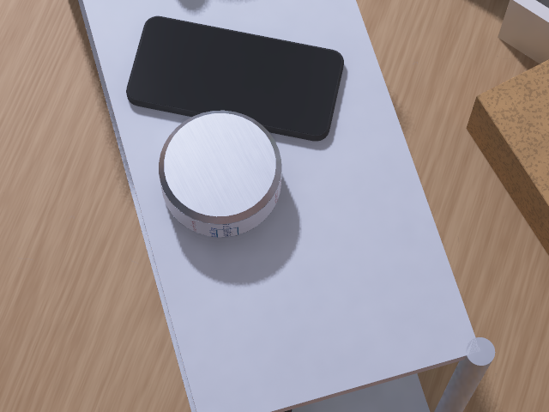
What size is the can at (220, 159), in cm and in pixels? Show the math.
Real size ~ 8.8 cm
Endpoints: (220, 111), (220, 237)
Apparent size = 237 - 111 = 126 px
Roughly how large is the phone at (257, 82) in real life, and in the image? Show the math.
Real size ~ 15.0 cm
Endpoints: (135, 58), (337, 98)
Apparent size = sqrt((337 - 135)**2 + (98 - 58)**2) = 206 px
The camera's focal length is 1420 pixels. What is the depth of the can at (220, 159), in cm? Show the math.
Depth = focal length * real size / apparent size = 1420 * 8.8 / 126 = 99.2 cm
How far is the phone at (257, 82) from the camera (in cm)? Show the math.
Depth = focal length * real size / apparent size = 1420 * 15.0 / 206 = 103.4 cm
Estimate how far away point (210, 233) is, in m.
0.980
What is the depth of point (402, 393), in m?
1.220
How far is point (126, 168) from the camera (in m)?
1.294
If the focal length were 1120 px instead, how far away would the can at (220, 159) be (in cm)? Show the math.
Depth = focal length * real size / apparent size = 1120 * 8.8 / 126 = 78.2 cm
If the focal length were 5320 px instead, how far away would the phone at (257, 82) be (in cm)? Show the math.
Depth = focal length * real size / apparent size = 5320 * 15.0 / 206 = 387.4 cm
